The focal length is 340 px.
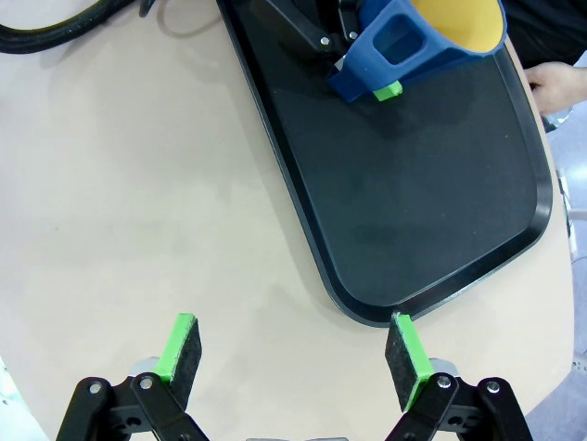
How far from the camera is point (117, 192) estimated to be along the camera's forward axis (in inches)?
8.65

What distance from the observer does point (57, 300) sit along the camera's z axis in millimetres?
212

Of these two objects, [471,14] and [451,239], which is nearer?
[471,14]

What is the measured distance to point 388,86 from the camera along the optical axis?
160mm

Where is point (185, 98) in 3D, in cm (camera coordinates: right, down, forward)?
(-7.9, -9.0, 22.6)

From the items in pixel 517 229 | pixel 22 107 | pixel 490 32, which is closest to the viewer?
pixel 490 32

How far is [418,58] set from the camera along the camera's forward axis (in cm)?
13.8

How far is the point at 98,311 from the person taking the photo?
0.22 m

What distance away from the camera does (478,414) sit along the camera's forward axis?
79 millimetres

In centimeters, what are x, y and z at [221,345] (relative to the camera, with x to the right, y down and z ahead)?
(-5.4, 9.4, 23.4)

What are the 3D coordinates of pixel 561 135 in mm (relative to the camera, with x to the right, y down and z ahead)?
(1425, -464, 1325)

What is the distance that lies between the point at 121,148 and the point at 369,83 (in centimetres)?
17.7

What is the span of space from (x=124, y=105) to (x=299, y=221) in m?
0.16

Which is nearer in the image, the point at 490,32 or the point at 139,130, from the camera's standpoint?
the point at 490,32

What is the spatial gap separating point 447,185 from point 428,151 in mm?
32

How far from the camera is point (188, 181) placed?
0.23 meters

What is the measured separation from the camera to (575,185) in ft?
4.41

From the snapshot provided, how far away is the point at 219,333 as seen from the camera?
234mm

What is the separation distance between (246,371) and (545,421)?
2.33 meters

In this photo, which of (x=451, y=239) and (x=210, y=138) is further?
(x=451, y=239)

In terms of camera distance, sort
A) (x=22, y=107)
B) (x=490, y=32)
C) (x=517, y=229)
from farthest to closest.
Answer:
1. (x=517, y=229)
2. (x=22, y=107)
3. (x=490, y=32)

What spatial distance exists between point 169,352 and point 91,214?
0.545 feet

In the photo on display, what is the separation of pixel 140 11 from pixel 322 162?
197 mm
